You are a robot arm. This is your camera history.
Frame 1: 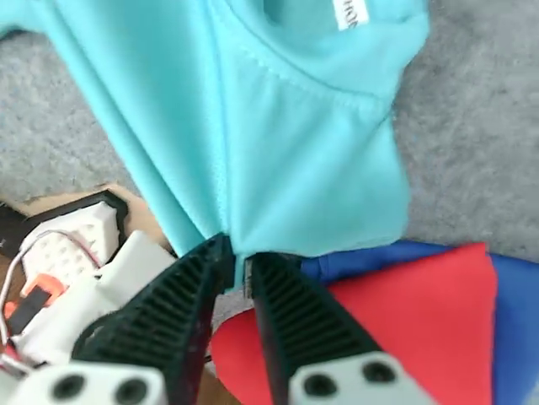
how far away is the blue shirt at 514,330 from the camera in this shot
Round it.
0.21 m
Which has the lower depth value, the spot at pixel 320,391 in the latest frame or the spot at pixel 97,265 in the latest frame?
the spot at pixel 320,391 in the latest frame
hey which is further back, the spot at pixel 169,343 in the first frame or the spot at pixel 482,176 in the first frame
the spot at pixel 482,176 in the first frame
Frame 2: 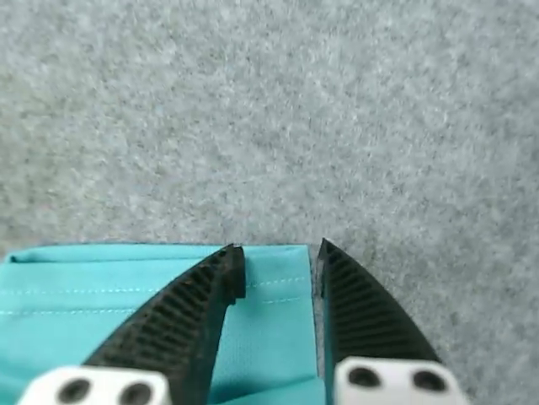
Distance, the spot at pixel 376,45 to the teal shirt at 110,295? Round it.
0.13 m
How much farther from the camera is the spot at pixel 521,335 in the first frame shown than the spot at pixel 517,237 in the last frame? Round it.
0.08 m
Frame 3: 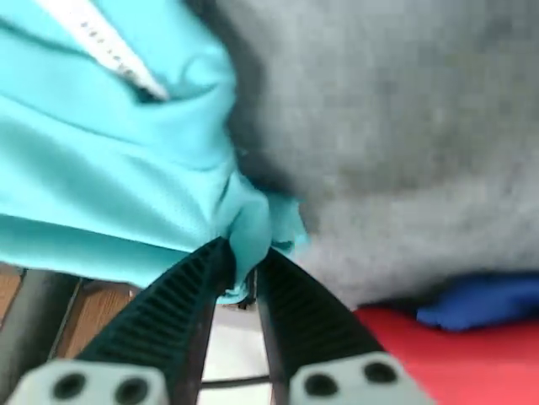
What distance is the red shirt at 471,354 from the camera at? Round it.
0.15 m
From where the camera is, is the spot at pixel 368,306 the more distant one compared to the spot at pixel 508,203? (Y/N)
Y
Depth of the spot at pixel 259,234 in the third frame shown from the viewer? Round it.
0.12 m
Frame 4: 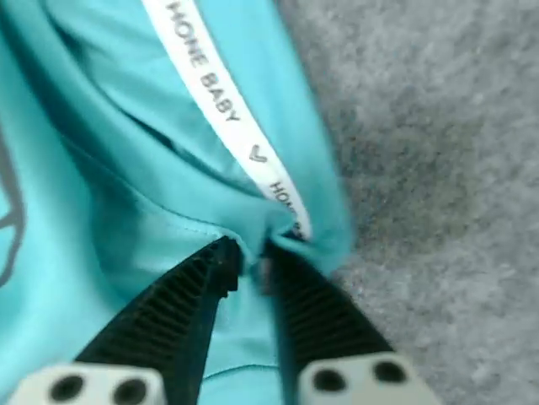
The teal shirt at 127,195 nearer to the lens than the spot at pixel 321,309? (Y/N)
N
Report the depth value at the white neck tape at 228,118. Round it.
0.10 m
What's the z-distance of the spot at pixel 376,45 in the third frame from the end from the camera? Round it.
0.14 m
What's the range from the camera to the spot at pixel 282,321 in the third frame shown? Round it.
0.10 m
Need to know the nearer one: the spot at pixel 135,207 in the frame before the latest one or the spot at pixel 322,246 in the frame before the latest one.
the spot at pixel 135,207 in the frame before the latest one
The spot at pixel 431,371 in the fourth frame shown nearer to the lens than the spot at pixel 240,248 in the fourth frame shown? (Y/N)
N
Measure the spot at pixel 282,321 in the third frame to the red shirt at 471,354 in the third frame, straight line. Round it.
0.10 m
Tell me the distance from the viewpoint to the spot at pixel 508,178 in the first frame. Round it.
0.18 m
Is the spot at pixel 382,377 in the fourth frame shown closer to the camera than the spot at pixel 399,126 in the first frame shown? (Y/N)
Y
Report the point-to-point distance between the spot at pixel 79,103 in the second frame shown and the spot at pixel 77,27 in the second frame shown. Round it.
0.03 m
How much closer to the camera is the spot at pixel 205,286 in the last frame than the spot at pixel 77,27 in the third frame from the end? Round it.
0.04 m
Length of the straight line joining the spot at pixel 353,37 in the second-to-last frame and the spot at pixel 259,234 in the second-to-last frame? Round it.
0.07 m
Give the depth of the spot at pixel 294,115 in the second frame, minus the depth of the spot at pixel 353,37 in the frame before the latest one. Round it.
0.07 m
